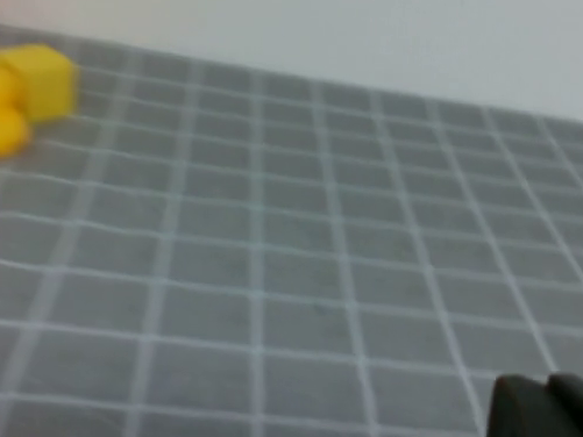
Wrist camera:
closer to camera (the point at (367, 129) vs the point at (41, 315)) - The point at (41, 315).
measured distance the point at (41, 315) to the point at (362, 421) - 162 mm.
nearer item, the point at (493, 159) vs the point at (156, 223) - The point at (156, 223).
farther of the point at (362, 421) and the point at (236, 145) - The point at (236, 145).
